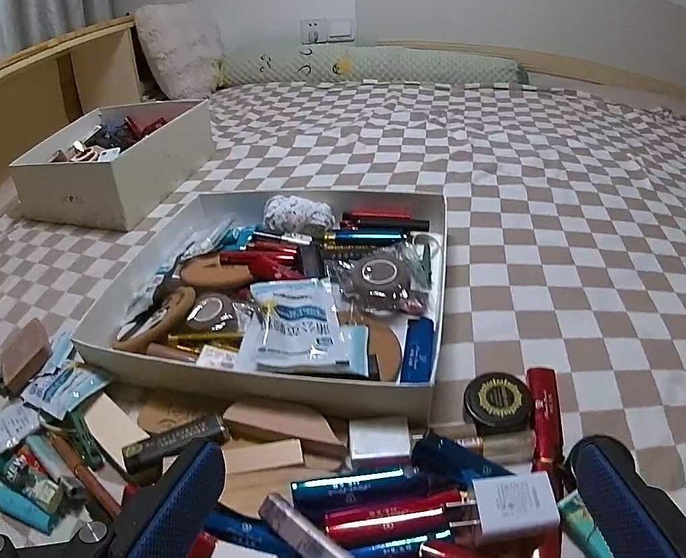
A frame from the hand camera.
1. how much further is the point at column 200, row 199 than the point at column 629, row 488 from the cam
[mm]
452
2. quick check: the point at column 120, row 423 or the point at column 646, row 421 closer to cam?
point at column 646, row 421
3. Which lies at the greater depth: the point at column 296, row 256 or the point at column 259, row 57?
point at column 259, row 57
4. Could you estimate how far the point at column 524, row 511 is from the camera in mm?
182
